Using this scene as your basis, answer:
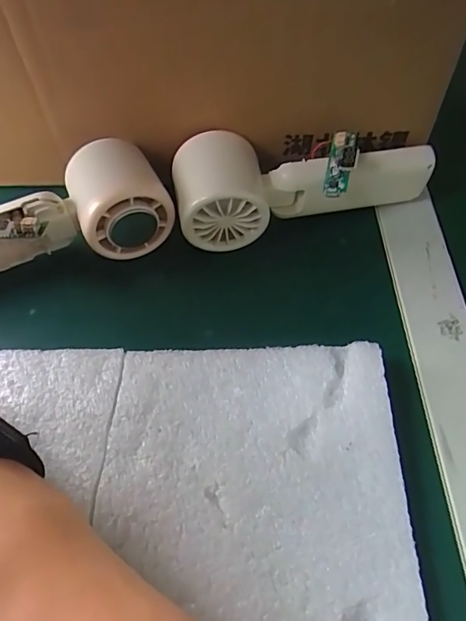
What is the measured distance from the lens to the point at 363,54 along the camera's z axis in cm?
26.7

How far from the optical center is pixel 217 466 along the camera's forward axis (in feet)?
0.769

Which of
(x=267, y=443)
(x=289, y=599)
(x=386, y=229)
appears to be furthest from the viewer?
(x=386, y=229)

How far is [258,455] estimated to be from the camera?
0.771 feet

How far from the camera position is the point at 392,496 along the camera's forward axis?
0.737 ft

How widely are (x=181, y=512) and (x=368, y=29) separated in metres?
0.262

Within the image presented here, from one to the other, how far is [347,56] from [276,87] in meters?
0.049

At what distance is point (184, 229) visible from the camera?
29.3cm

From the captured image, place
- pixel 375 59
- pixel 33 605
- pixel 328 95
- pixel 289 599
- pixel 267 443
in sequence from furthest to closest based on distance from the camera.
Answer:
pixel 328 95 > pixel 375 59 > pixel 267 443 > pixel 289 599 > pixel 33 605

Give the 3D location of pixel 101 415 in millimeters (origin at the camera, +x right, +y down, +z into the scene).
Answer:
(-67, 53, 246)

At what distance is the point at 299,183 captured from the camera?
29.7 centimetres

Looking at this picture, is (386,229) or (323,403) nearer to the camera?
(323,403)

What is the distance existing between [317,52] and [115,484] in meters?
0.256

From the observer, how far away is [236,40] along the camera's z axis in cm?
27.6

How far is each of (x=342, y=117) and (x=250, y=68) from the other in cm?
6.5

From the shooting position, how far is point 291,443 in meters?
0.237

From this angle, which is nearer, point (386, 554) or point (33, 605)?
point (33, 605)

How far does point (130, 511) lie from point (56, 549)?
6.9cm

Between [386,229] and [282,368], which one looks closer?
[282,368]

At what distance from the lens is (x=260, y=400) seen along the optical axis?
0.250m

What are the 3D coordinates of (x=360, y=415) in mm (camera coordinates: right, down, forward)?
(64, 52, 242)

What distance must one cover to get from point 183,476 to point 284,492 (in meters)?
0.049

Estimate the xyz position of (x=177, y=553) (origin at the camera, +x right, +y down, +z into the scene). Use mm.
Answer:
(-25, 108, 214)
